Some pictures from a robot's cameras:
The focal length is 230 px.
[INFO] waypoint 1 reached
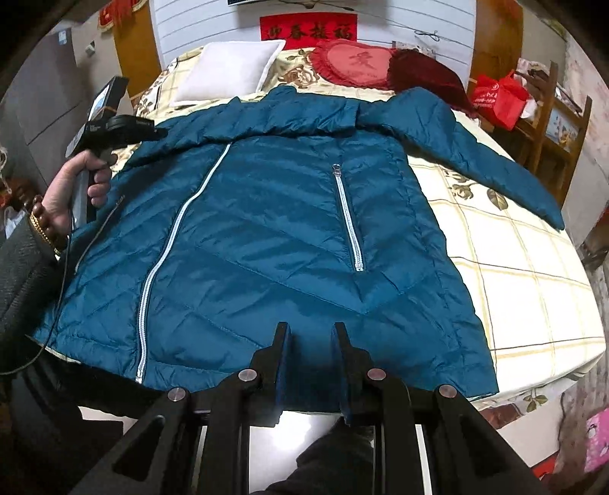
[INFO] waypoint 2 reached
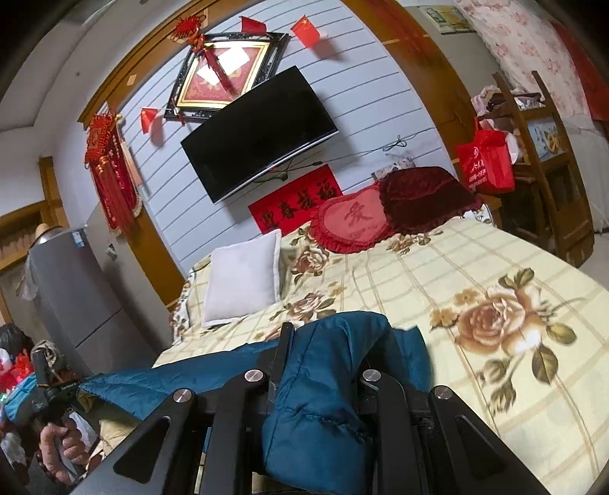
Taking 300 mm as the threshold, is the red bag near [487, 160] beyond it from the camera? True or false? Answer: true
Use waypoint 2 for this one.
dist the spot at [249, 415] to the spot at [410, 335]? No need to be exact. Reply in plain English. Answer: Straight-line distance, the spot at [249, 415] to the spot at [410, 335]: 288 mm.
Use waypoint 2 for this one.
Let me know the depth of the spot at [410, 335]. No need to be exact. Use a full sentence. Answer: The spot at [410, 335] is at a depth of 298 mm.
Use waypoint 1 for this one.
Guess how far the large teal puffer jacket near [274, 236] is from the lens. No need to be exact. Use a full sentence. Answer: Along the camera's viewing axis, the large teal puffer jacket near [274, 236] is 201 mm out.
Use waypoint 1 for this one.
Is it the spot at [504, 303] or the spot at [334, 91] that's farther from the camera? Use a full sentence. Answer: Out of the spot at [504, 303] and the spot at [334, 91], the one further from the camera is the spot at [334, 91].
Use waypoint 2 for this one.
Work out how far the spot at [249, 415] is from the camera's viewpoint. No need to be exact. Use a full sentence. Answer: Looking through the camera, the spot at [249, 415] is about 65 mm away.
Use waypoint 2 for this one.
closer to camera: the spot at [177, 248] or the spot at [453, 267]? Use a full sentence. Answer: Between the spot at [177, 248] and the spot at [453, 267], the one closer to the camera is the spot at [453, 267].
